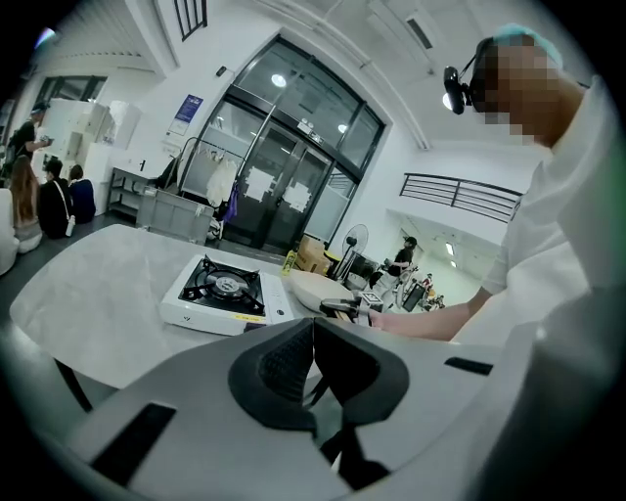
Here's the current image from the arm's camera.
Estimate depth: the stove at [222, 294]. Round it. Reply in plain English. Depth: 0.3 m.
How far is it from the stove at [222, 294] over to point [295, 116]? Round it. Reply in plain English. It comes to 3.4 m.
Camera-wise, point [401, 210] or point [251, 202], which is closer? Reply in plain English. It looks like point [251, 202] is nearer.
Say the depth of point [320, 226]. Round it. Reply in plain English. The camera is 3.6 m from point [320, 226].
